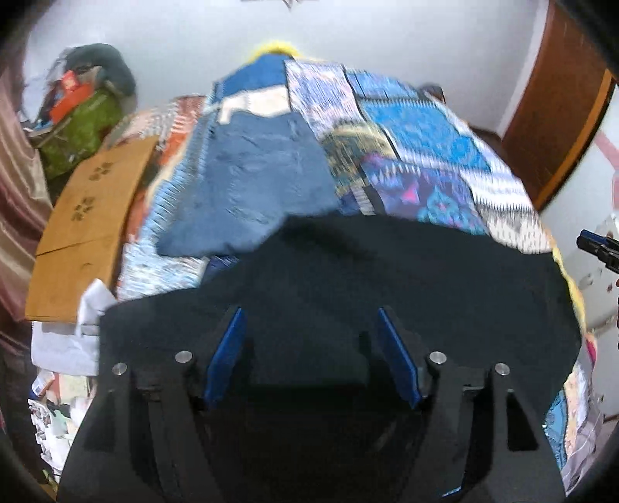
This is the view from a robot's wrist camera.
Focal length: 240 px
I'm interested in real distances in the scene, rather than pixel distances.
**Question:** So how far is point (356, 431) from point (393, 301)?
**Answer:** 95 mm

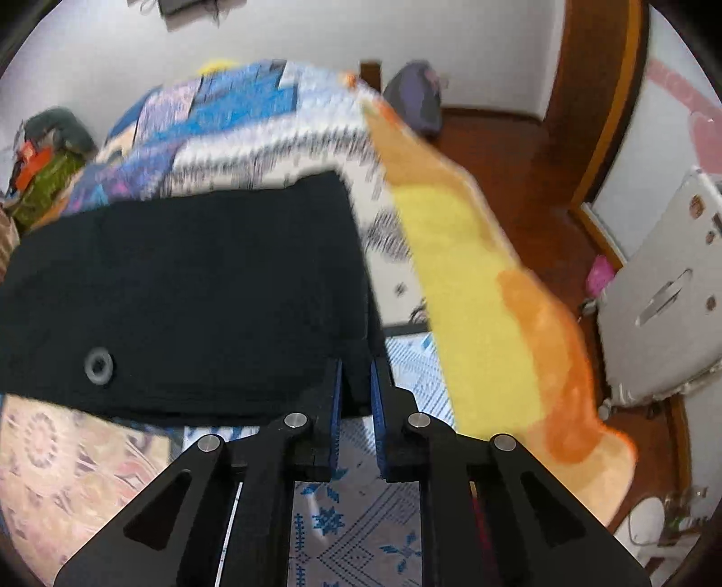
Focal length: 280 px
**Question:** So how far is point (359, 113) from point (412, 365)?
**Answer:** 297 mm

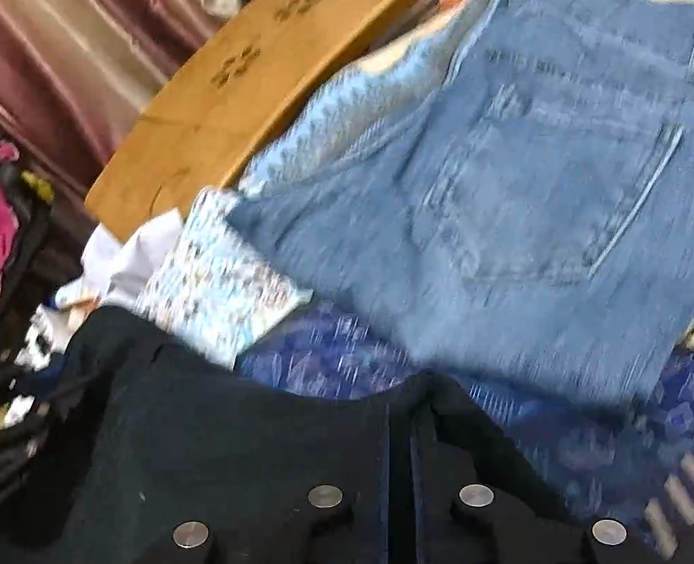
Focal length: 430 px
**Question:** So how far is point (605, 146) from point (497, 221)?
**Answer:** 72 mm

